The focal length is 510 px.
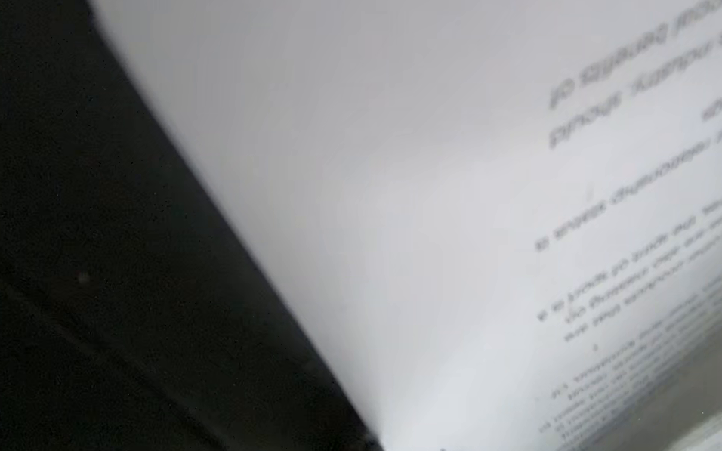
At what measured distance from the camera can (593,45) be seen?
61 mm

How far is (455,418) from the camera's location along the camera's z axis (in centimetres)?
11.0

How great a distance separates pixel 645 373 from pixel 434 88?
0.115m

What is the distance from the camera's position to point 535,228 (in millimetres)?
79

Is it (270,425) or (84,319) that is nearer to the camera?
(84,319)

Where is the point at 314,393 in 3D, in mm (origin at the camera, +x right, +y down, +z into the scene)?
(-8, 26, 86)

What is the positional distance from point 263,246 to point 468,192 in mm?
28

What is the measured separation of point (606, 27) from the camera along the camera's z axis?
2.37 inches

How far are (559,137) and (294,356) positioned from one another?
49 millimetres

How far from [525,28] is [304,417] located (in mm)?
67

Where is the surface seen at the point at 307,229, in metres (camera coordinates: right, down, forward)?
(-0.007, 0.000, 0.065)

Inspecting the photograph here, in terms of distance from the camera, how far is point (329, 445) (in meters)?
0.097

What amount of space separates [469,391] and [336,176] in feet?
0.206

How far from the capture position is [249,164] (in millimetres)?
56

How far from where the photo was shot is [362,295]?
0.076 m

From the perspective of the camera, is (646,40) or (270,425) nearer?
(646,40)

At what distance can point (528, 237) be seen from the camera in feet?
0.263

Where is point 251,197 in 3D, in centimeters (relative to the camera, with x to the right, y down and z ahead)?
(-1.3, -0.3, 5.9)

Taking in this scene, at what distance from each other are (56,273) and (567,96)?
0.064 metres

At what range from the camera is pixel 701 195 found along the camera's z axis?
92 millimetres

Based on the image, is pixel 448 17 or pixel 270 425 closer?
pixel 448 17
